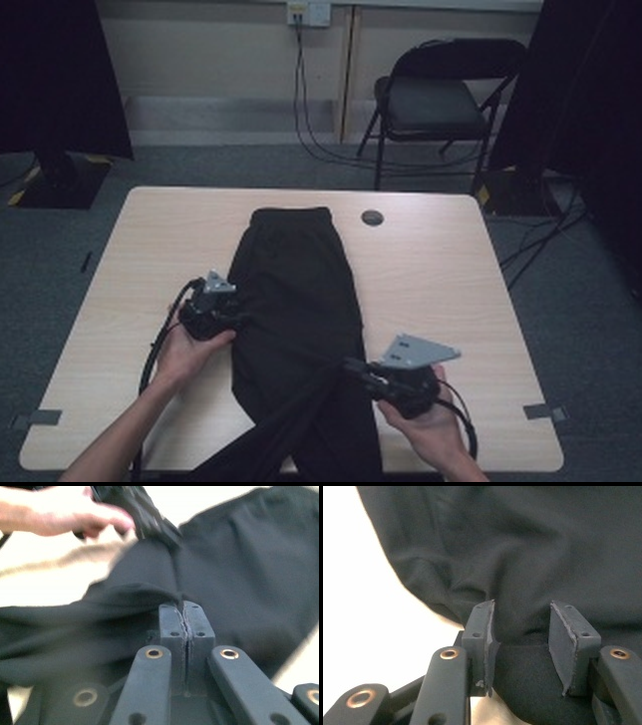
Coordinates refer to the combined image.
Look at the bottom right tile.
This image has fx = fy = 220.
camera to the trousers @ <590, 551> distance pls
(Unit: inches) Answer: Around 5.5 in.
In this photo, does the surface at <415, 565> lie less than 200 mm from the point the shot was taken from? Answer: yes
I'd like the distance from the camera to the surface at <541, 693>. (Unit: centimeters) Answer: Estimated at 8.6 cm.
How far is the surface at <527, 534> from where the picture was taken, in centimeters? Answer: Roughly 14.8 cm.
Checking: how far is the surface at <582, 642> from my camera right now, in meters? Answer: Around 0.068 m.
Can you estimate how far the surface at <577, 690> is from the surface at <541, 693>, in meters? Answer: It comes to 0.016 m.
